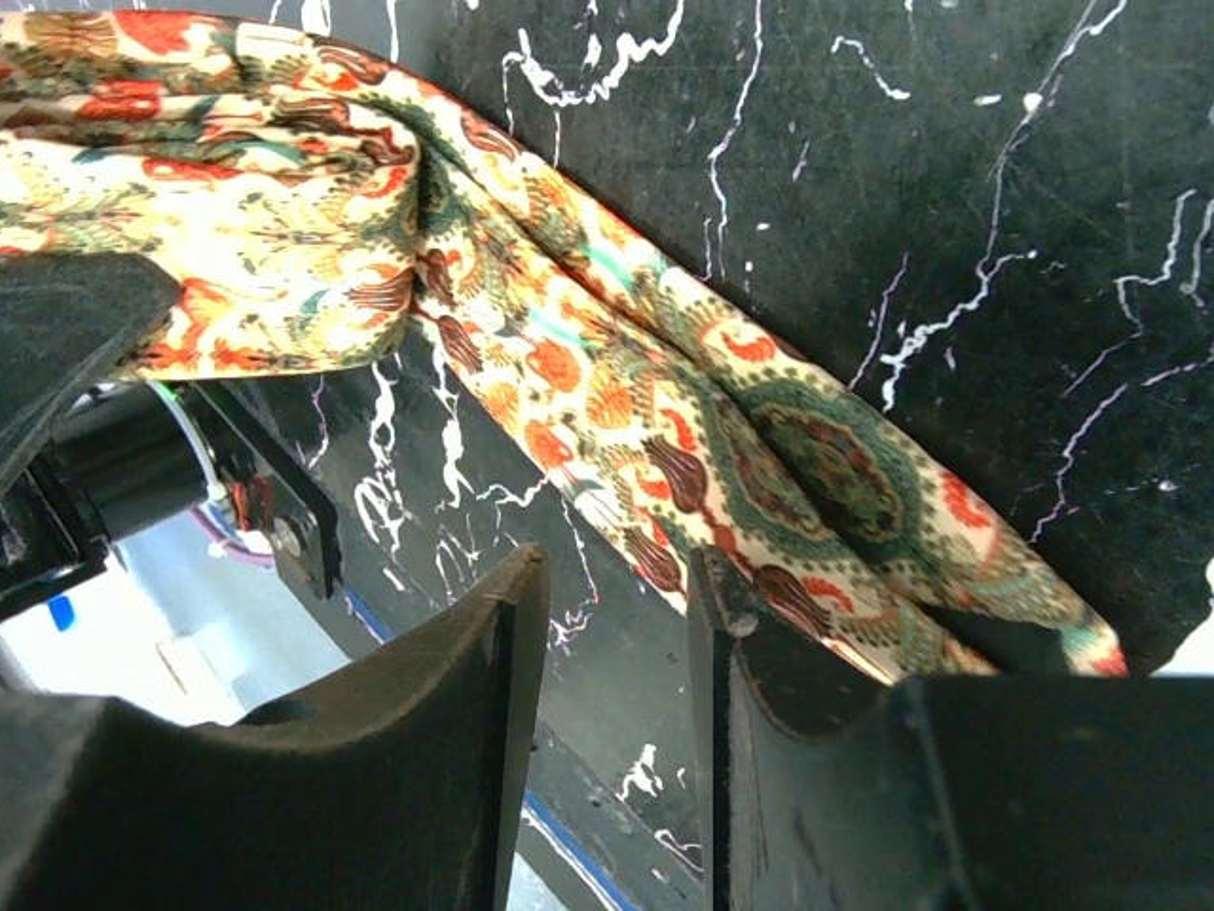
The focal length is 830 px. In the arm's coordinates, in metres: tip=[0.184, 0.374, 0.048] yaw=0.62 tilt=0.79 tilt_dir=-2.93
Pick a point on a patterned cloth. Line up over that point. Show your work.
Patterned cloth: pixel (215, 143)
Where the gripper would land: (681, 514)
Offset right in the image ≈ -0.085 m
Offset up in the image ≈ 0.063 m
Image right, in the arm's axes = (cos(yaw), sin(yaw)) = (cos(0.62), sin(0.62)) = (0.814, 0.581)
Image up, in the arm's axes = (-sin(yaw), cos(yaw)) = (-0.581, 0.814)
Move = offset right · image right + offset up · image up = -0.085 · (0.814, 0.581) + 0.063 · (-0.581, 0.814) = (-0.106, 0.002) m
Goal = tip + move = (0.184, 0.374) + (-0.106, 0.002) = (0.078, 0.376) m
Length of the move = √((-0.106)² + 0.002²) = 0.106 m
Already lined up (within 0.02 m)? 0.106 ≥ 0.02, so no
